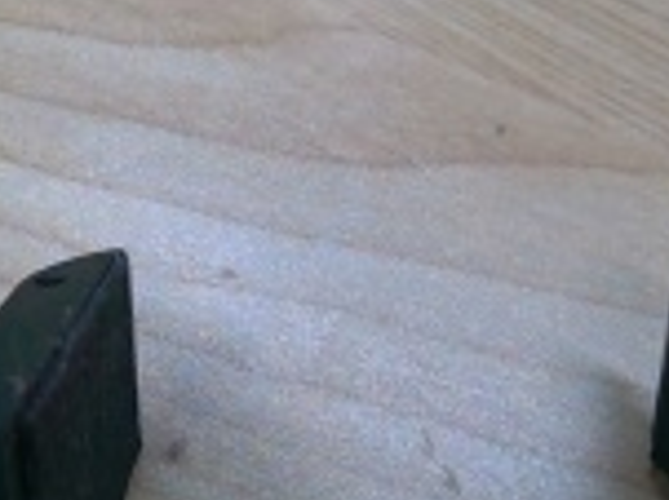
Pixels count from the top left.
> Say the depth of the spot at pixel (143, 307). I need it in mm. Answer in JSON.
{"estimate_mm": 115}
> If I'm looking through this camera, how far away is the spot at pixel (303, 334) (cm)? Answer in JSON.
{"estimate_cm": 11.3}
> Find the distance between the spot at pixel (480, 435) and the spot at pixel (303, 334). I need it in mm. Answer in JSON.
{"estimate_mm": 24}
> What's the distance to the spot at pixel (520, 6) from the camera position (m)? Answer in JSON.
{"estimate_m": 0.142}
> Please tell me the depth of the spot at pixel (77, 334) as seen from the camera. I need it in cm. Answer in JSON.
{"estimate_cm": 7.6}
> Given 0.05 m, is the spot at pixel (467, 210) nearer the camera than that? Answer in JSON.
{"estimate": false}
